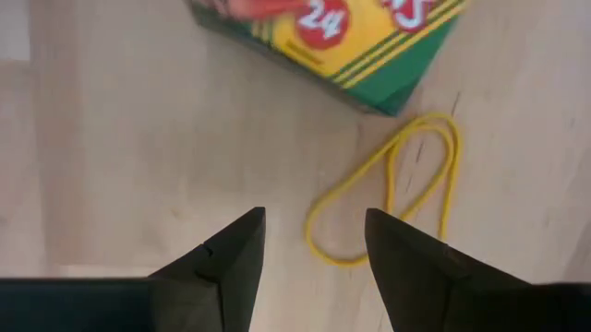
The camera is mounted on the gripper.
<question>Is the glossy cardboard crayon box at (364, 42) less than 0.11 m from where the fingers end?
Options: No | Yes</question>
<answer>Yes</answer>
